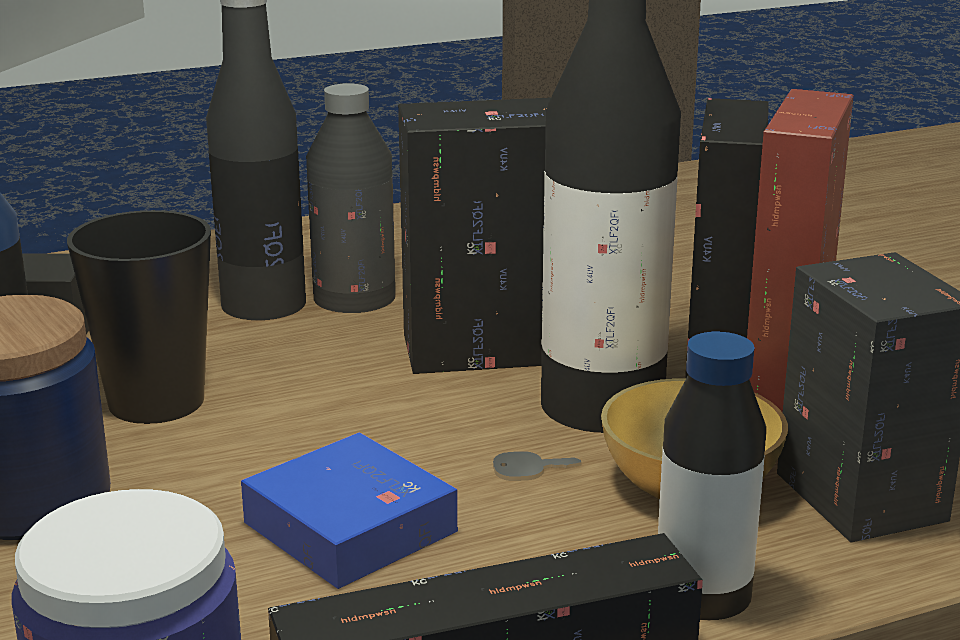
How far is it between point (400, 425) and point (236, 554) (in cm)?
15.9

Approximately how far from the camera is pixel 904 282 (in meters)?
0.759

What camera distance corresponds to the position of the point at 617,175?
81.1 centimetres

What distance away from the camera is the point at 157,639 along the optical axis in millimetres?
566

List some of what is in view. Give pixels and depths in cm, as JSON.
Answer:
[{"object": "box", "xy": [726, 215], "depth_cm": 85.5}, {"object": "bottle", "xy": [715, 471], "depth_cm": 67.3}]

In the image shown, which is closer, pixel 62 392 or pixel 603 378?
pixel 62 392

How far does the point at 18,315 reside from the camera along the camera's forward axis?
77.1 centimetres

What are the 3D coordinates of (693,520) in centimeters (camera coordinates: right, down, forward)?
(9.9, 9.3, 68.7)

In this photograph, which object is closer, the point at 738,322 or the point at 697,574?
the point at 697,574

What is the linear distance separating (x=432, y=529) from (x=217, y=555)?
0.634 ft

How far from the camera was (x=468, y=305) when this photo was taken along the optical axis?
93.3 cm

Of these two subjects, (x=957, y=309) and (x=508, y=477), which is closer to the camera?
(x=957, y=309)

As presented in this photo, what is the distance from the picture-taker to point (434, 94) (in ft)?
16.186

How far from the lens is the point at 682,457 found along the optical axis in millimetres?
678

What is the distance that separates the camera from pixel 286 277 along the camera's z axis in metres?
1.021

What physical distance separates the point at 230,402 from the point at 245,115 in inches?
7.58

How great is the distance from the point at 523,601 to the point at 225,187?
44.5cm

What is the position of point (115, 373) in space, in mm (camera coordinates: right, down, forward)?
(-215, 32, 874)
